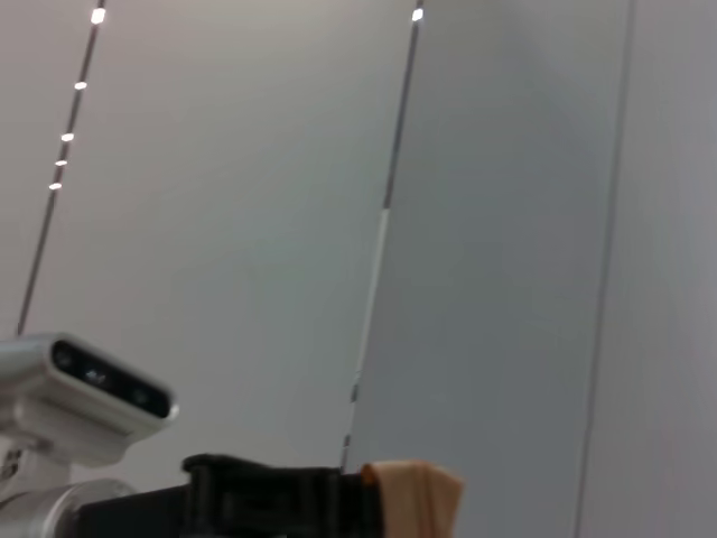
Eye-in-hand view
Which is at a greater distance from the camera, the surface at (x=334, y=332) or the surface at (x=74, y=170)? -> Between the surface at (x=334, y=332) and the surface at (x=74, y=170), the object deeper in the scene is the surface at (x=334, y=332).
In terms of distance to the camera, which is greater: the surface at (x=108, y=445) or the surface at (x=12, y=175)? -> Of the surface at (x=108, y=445) and the surface at (x=12, y=175), the more remote from the camera is the surface at (x=12, y=175).
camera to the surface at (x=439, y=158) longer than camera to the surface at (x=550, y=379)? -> yes
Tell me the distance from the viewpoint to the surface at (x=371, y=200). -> The z-distance from the camera to the surface at (x=371, y=200) is 91.5 cm.
